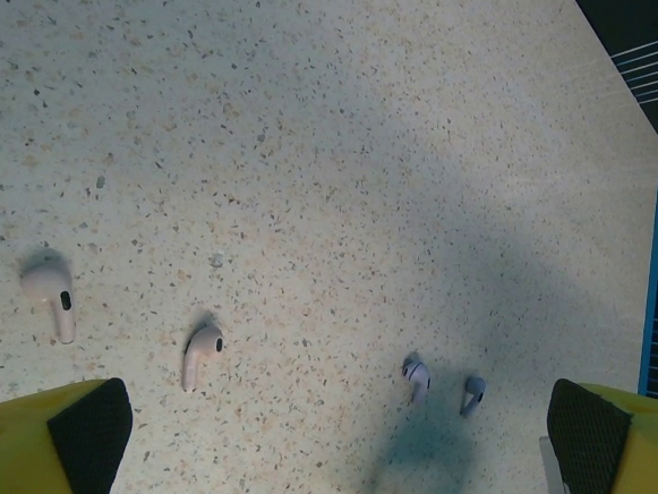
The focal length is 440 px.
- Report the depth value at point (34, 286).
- The depth is 17 centimetres.
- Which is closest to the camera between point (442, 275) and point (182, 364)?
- Point (182, 364) is closest.
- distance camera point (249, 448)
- About 23 centimetres from the camera.
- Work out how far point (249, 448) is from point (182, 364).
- Estimated: 6 centimetres.
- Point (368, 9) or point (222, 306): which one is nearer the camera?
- Point (222, 306), it seems.
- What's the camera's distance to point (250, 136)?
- It's about 24 centimetres away.
